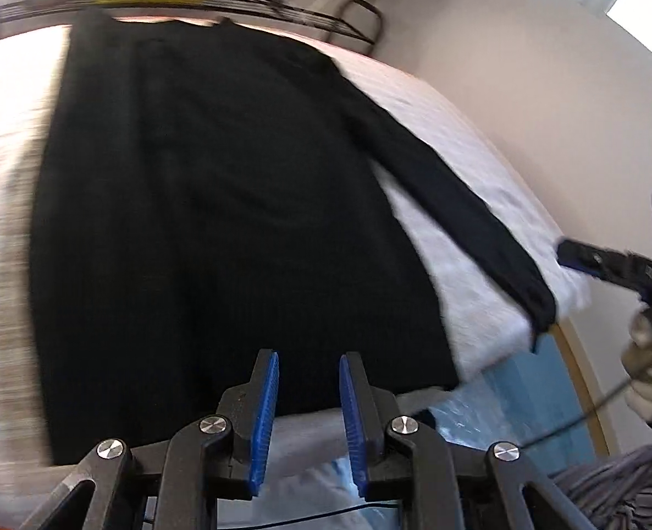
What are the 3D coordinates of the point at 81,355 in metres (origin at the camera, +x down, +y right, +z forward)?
(0.039, -0.108, 0.117)

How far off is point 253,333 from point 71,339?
91 mm

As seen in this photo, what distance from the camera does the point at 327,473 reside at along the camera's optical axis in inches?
14.84

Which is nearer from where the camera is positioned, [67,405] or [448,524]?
[448,524]

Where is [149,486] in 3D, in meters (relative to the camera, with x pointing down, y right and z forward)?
(0.051, -0.040, 0.058)

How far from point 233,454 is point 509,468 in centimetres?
6.6

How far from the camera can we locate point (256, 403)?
8.4 centimetres

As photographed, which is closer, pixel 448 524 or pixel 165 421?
pixel 448 524

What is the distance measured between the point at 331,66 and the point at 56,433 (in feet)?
1.661

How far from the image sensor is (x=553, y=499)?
49mm

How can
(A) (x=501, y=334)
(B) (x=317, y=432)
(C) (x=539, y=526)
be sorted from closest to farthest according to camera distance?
(C) (x=539, y=526) → (B) (x=317, y=432) → (A) (x=501, y=334)

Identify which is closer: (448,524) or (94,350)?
(448,524)

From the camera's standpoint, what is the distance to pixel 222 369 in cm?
14.8

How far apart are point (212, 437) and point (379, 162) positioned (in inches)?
12.77

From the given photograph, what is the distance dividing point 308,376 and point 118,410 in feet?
0.314

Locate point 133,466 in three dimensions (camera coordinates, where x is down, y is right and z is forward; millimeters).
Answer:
(47, -44, 59)

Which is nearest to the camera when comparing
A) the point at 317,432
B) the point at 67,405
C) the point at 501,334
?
the point at 67,405

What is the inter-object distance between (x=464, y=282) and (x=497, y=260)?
73 millimetres

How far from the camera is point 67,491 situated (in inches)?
1.73

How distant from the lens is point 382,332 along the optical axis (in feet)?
0.666

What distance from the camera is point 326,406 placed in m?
0.169

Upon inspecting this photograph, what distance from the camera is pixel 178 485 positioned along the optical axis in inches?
2.05

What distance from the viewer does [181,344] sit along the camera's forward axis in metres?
0.143
